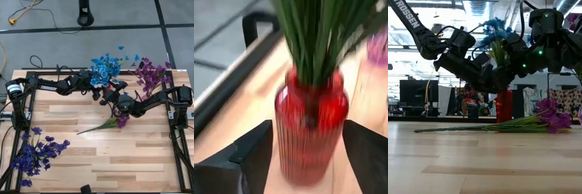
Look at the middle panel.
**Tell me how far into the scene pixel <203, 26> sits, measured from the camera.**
Pixel <203, 26> sits about 213.5 centimeters away.

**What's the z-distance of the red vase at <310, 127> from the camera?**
10.6 centimeters.

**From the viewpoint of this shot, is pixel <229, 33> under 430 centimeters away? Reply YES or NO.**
YES

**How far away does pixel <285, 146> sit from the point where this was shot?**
Looks like 13.4 centimeters.

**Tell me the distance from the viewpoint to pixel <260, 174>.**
8.0 centimeters or so.

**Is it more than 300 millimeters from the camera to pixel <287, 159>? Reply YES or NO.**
NO

